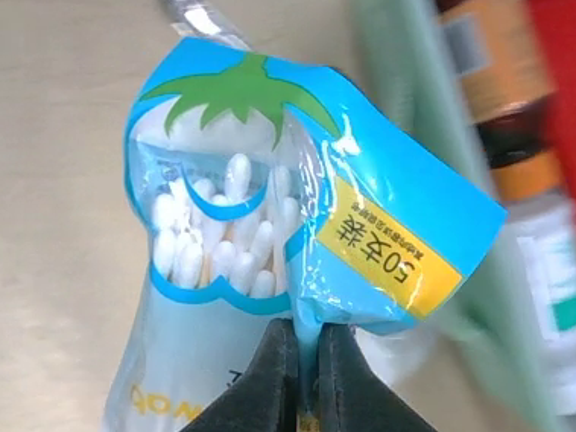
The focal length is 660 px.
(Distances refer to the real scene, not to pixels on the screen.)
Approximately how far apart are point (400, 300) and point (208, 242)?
4.4 centimetres

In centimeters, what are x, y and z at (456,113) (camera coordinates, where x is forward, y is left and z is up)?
(24.4, -6.2, 3.7)

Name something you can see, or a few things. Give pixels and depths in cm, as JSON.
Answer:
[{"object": "cotton-swab bag", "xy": [266, 212], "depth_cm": 14.0}]

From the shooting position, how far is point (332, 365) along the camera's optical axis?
0.108 metres

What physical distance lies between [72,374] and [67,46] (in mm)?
151

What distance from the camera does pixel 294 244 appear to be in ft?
0.439

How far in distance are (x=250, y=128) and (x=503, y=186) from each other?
0.613 feet

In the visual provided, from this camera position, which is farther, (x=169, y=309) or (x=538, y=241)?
(x=538, y=241)

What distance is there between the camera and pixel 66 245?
0.307 metres

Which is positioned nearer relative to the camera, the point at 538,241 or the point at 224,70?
the point at 224,70

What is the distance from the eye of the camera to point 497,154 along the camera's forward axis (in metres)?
0.292

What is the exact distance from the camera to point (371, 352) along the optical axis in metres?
0.320

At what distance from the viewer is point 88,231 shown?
1.010ft

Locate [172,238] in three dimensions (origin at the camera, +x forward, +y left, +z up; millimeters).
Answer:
(149, 26, -5)

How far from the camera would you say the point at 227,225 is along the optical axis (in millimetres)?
144

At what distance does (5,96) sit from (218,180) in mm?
194

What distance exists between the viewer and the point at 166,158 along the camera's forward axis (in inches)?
5.82

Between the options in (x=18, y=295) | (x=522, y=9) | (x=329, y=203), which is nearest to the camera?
(x=329, y=203)
